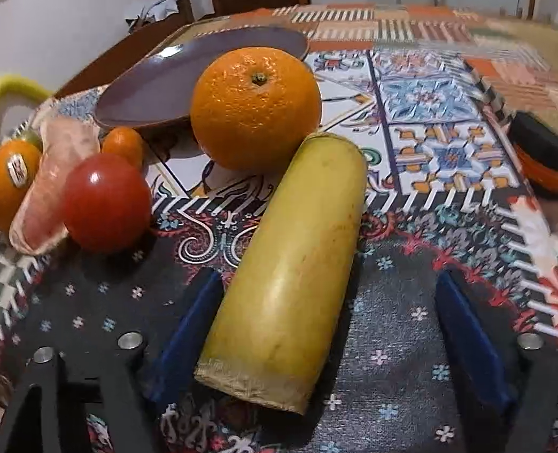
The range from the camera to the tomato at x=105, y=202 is 13 cm.
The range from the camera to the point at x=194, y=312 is 9 cm.
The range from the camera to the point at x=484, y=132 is 17 cm.
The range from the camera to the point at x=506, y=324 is 7 cm.
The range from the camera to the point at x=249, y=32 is 30 cm.
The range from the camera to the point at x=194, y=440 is 9 cm.
